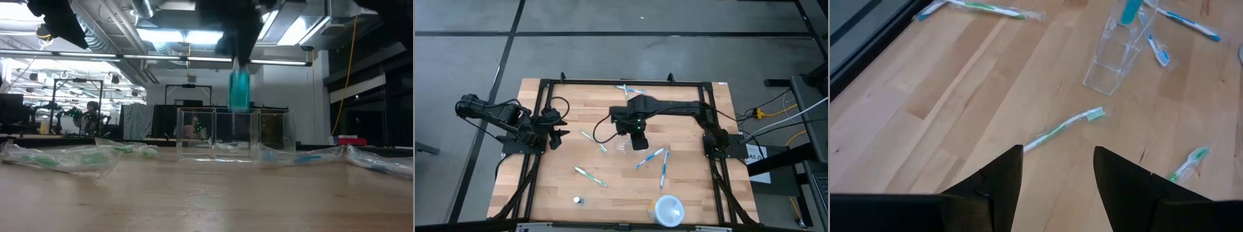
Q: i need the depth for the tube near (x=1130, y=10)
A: Close to 30.9 cm.
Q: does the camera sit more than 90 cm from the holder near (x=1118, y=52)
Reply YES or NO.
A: NO
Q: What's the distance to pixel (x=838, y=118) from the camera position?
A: I'd say 31.4 cm.
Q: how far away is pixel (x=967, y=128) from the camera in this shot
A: I'd say 32.2 cm.
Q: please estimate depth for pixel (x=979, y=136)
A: Roughly 31.8 cm from the viewpoint.
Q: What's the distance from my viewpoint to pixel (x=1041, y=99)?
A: Roughly 35.0 cm.
